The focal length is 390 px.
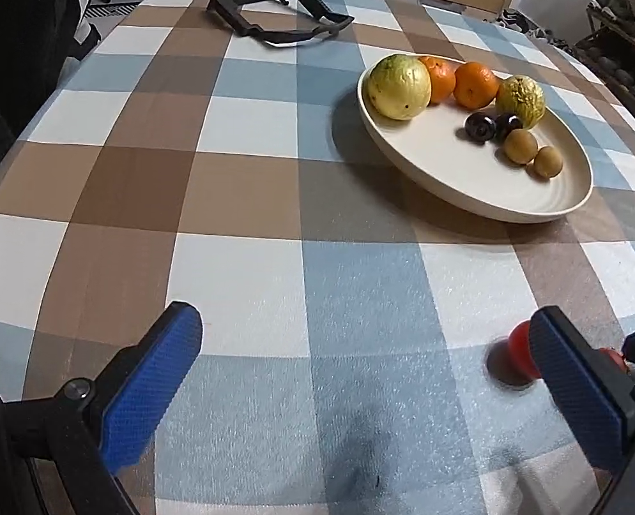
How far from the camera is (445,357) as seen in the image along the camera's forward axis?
0.18 metres

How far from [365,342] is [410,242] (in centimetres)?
6.8

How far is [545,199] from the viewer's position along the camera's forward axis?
0.823ft

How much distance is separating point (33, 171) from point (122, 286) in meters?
0.11

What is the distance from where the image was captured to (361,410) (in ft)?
0.52

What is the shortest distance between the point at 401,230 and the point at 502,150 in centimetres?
13.3

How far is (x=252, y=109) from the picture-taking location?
0.871 ft

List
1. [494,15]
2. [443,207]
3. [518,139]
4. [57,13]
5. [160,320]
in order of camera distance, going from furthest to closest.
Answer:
1. [494,15]
2. [57,13]
3. [518,139]
4. [443,207]
5. [160,320]

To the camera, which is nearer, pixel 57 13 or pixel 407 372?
pixel 407 372

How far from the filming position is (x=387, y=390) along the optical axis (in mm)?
164

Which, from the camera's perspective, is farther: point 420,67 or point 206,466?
point 420,67

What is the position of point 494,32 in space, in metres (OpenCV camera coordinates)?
(0.269, -0.340, 0.486)

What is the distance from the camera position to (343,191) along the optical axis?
0.758ft

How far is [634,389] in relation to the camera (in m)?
0.06

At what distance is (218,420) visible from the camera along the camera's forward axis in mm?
147

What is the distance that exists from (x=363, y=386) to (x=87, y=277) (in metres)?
0.14

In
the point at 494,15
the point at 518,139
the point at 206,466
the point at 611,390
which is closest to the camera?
the point at 611,390

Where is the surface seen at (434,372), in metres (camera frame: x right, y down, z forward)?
(0.052, 0.055, 0.172)

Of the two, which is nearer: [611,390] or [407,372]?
[611,390]

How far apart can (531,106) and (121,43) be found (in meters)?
0.38

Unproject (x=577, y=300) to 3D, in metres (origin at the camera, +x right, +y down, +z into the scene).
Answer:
(0.158, 0.033, 0.205)

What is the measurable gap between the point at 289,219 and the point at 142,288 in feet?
0.28

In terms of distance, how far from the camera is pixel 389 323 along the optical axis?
0.18 meters
